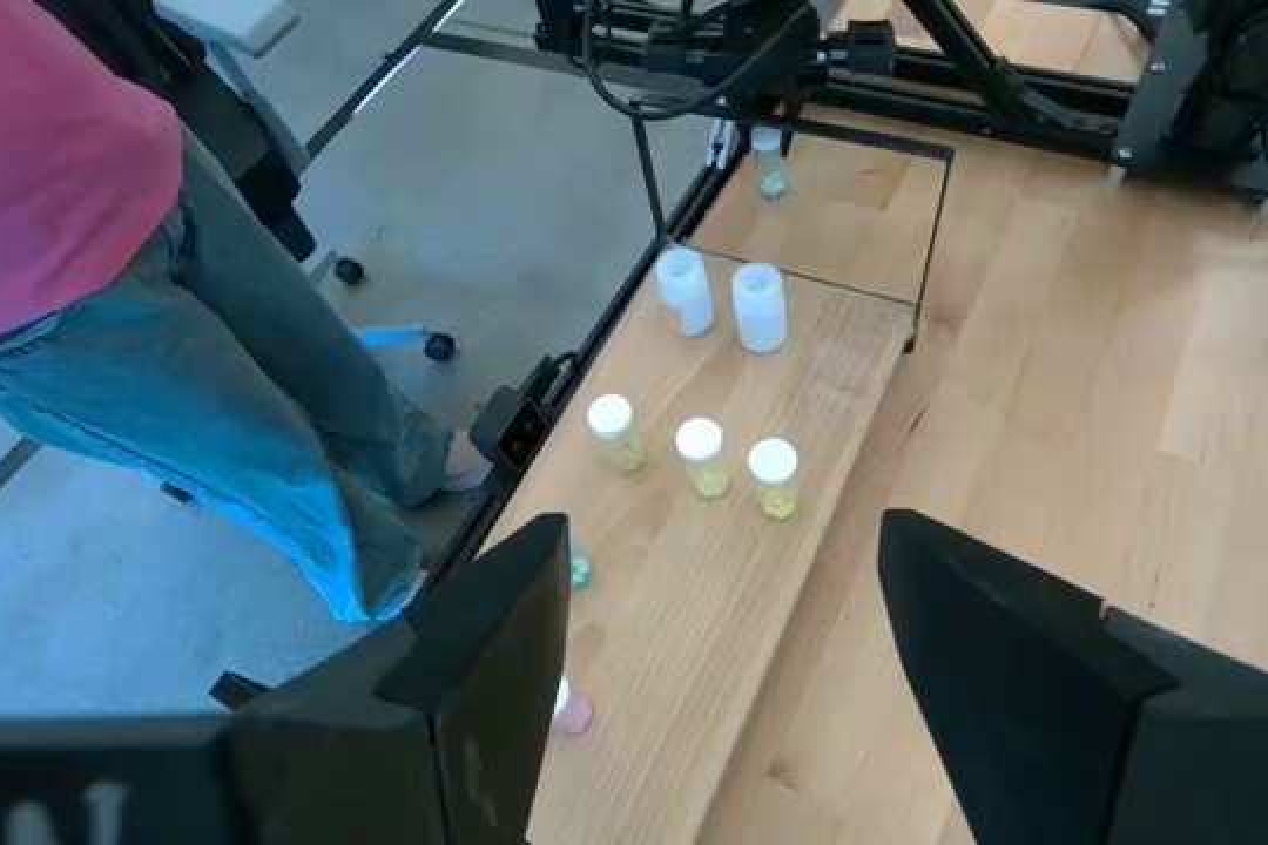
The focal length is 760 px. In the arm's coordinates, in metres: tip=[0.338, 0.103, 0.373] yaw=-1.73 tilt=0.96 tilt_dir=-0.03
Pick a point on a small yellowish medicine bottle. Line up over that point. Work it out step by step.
Small yellowish medicine bottle: at (773, 456)
Where the gripper would land: (804, 822)
Gap right in the image ≈ 0.003 m
Gap up in the image ≈ 0.169 m
Image right, in the arm's axes = (cos(yaw), sin(yaw)) = (cos(-1.73), sin(-1.73)) = (-0.159, -0.987)
Image up, in the arm's axes = (-sin(yaw), cos(yaw)) = (0.987, -0.159)
Move = gap right × image right + gap up × image up = 0.003 × (-0.159, -0.987) + 0.169 × (0.987, -0.159) = (0.166, -0.030) m
Target = tip + move = (0.338, 0.103) + (0.166, -0.030) = (0.504, 0.073) m
Distance to move = √(0.166² + (-0.030)²) = 0.169 m
Lined up already (within 0.02 m)? 0.169 ≥ 0.02, so no
